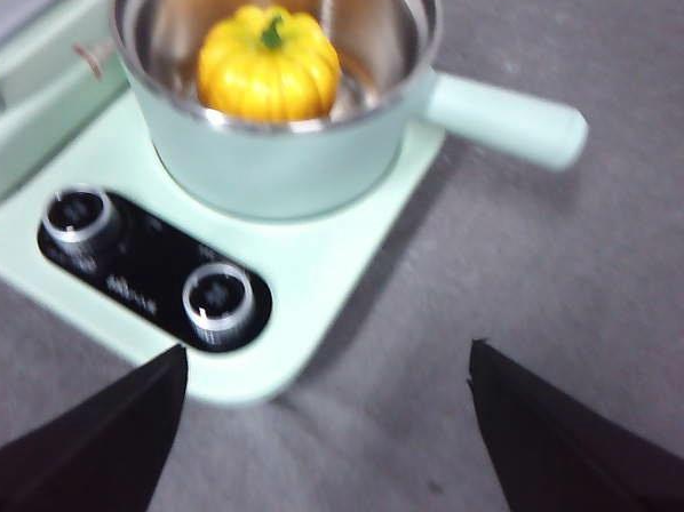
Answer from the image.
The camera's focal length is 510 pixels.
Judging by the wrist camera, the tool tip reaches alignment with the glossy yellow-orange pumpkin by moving up.
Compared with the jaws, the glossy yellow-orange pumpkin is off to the left.
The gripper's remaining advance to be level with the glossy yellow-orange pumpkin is 18.5cm.
